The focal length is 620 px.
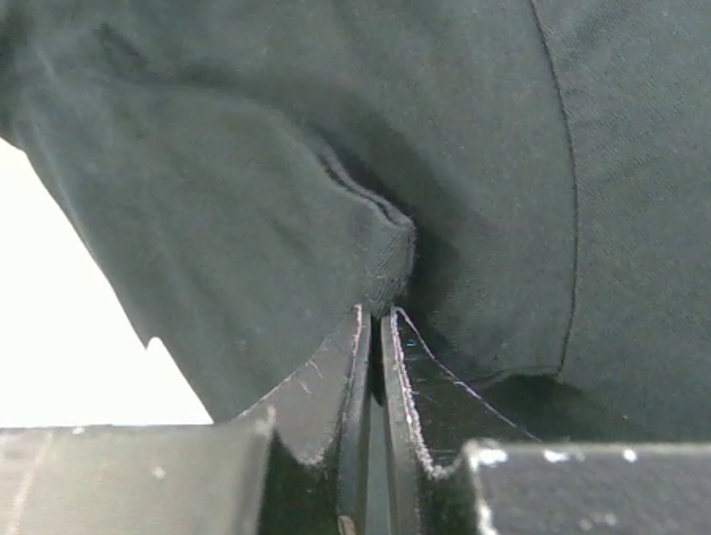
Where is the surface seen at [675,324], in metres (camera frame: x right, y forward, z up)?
(0.071, 0.135, -0.013)

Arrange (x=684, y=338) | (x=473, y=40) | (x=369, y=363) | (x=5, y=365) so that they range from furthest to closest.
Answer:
(x=5, y=365), (x=473, y=40), (x=684, y=338), (x=369, y=363)

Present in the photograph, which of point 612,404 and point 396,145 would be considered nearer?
point 612,404

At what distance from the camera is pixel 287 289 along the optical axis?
0.19 m

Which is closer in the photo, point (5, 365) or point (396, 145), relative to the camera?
point (396, 145)

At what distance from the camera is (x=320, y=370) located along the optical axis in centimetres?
10.3

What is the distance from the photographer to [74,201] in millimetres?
245

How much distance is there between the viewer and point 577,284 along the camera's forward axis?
0.14 meters

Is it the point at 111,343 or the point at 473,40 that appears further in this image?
the point at 111,343

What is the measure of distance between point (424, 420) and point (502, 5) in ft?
0.38

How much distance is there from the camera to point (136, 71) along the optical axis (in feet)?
0.72

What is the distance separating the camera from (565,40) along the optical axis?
14.8 cm

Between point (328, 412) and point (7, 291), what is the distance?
0.824 feet

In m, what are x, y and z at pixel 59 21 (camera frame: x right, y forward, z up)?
(-0.116, 0.242, 0.096)

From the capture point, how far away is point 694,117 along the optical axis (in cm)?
13.4

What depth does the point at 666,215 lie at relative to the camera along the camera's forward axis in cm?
13.6

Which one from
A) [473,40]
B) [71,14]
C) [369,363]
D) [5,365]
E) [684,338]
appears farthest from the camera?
[5,365]

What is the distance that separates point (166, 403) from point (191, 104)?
0.11 m

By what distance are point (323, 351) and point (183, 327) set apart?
12.1cm

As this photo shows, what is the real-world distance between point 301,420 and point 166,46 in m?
0.17

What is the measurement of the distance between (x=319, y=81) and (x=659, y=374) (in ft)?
0.40

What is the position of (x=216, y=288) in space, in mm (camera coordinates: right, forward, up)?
(-46, 209, -7)

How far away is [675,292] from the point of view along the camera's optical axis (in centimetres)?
13.4
